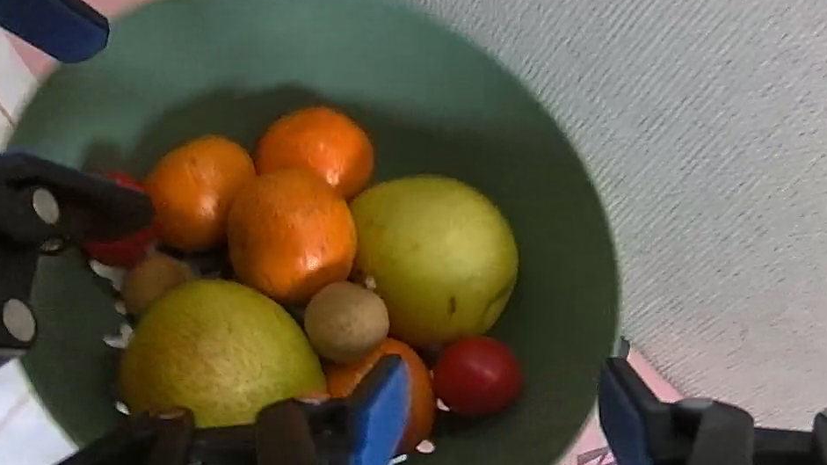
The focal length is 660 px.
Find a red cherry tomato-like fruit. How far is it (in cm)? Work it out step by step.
Location: (478, 379)
Edges: (436, 397), (514, 358)
Apparent size = √((514 − 436)² + (397 − 358)²) = 87 px
Real size ≈ 2.9 cm
Distance = focal length × real size ÷ apparent size = 660 × 2.9 ÷ 87 = 22.0 cm
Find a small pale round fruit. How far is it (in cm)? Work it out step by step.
Location: (346, 320)
Edges: (316, 350), (374, 292)
Apparent size = √((374 − 316)² + (350 − 292)²) = 82 px
Real size ≈ 2.5 cm
Distance = focal length × real size ÷ apparent size = 660 × 2.5 ÷ 82 = 20.1 cm
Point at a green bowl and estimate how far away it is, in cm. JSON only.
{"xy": [258, 42], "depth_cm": 23.3}
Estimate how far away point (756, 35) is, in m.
0.231
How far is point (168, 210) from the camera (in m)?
0.203
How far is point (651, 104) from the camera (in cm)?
25.6
